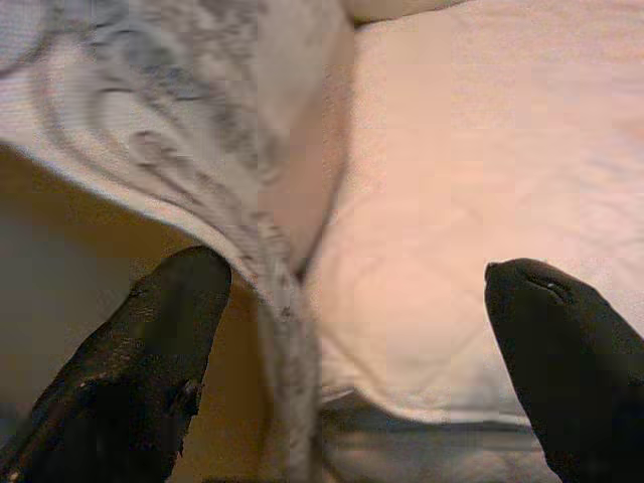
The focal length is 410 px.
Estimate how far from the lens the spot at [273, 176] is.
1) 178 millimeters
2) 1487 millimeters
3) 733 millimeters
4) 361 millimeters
4)
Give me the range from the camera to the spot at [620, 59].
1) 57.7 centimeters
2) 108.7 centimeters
1)
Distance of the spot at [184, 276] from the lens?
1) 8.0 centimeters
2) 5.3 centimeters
1)
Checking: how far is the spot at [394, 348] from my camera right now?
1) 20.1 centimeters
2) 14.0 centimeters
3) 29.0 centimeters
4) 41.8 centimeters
3)
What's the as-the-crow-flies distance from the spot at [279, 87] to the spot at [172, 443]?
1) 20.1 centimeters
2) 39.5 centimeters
2)
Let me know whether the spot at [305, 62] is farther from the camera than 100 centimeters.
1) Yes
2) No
2)
